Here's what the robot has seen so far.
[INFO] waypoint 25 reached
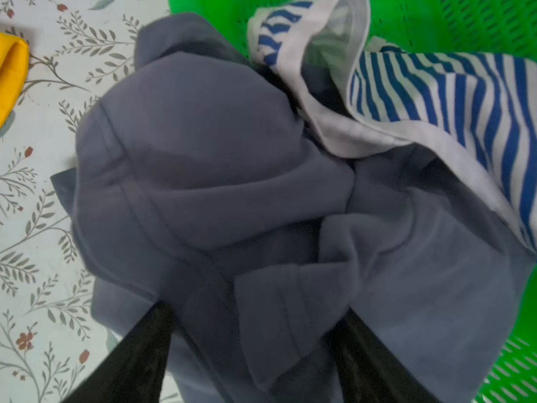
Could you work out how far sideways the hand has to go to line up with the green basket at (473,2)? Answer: right 18.3 cm
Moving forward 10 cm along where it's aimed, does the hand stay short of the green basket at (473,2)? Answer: yep
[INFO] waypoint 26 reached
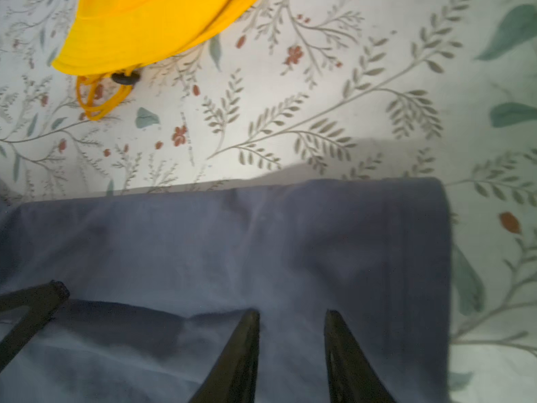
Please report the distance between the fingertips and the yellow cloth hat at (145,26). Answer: 23.9 cm
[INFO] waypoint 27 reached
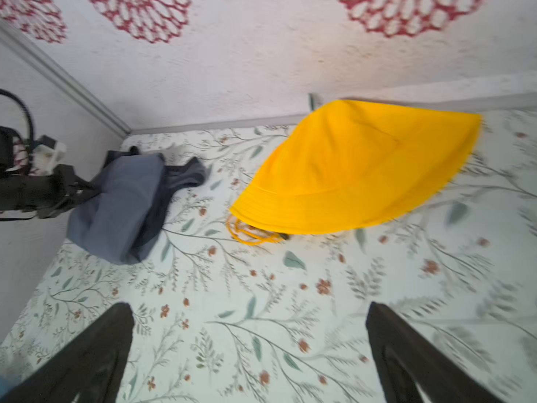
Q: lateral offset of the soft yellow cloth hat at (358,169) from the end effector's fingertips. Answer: right 13.7 cm
